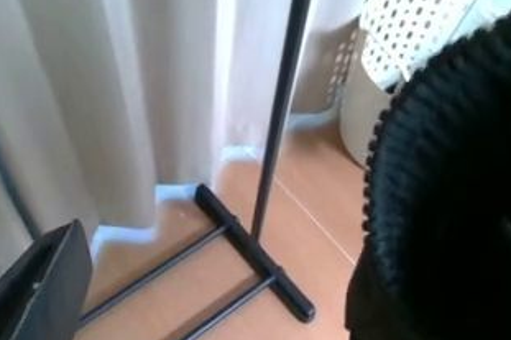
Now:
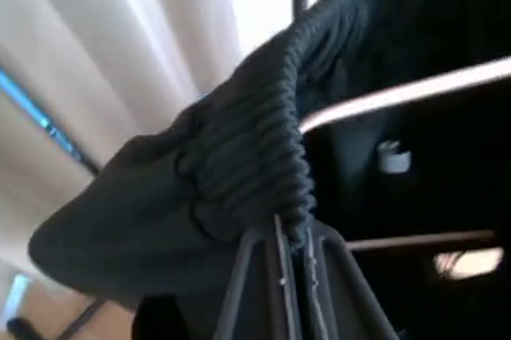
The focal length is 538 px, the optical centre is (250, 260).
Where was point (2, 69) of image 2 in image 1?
out of view
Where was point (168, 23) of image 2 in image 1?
[143, 99]
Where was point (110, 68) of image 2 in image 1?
[75, 123]
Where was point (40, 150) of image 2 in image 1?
out of view
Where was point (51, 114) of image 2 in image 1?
out of view
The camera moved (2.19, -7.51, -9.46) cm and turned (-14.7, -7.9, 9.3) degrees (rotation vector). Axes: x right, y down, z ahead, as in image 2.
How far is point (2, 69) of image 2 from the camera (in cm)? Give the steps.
Match in image 1: out of view, so can't triangulate
Estimated depth ≈ 72.7 cm
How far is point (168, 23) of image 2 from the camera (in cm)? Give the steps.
Match in image 1: (143, 99)
Lens distortion: small
With the camera's turn undone = (143, 99) rotated by (14.7, 7.9, -9.3) degrees = (172, -45)
Parallax in y = -45 - 23 = -68 px
Pixels from centre = -45 - 260 = -305 px
Depth = (focal length * move down - pixels from centre * move ahead) / parallax = (538 * (-7.51) - (-305) * (-9.46)) / (-68) = (-4040.38 - 2885.3) / (-68) = -6925.68 / (-68) = 101.8 cm
